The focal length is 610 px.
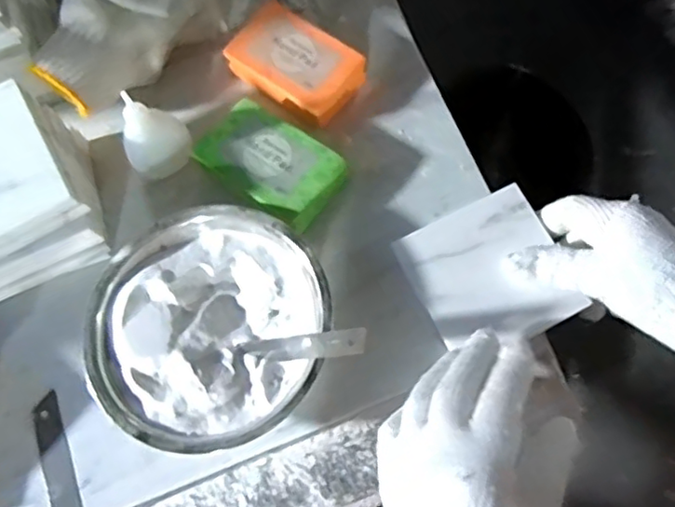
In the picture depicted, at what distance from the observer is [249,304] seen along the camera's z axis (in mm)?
416

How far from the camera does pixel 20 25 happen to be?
43.3 centimetres

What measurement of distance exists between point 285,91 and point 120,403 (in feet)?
0.78

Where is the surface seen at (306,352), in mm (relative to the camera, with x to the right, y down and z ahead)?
(-18, 61, 386)

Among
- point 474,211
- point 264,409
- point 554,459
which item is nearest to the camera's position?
point 554,459

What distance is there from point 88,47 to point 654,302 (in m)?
0.41

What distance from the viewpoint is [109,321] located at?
40.2cm

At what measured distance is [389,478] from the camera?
34.9 centimetres

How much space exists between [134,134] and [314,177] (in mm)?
119

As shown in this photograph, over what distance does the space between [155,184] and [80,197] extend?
0.08 metres

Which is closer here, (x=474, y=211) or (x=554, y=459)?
(x=554, y=459)

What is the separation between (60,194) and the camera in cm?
38.3

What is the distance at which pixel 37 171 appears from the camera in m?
0.39

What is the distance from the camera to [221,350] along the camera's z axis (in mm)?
400

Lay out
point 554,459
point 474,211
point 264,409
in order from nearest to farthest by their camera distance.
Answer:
point 554,459 < point 264,409 < point 474,211

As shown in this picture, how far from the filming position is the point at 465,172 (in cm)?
44.9

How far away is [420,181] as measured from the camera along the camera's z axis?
17.71 inches

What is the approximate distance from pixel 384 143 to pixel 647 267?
0.20 meters

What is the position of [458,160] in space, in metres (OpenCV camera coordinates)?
(0.091, -0.069, 0.452)

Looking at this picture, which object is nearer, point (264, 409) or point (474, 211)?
point (264, 409)

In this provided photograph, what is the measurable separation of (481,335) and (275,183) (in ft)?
0.57

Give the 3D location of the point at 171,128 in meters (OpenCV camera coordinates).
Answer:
(-0.111, -0.085, 0.421)

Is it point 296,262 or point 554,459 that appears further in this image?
point 296,262
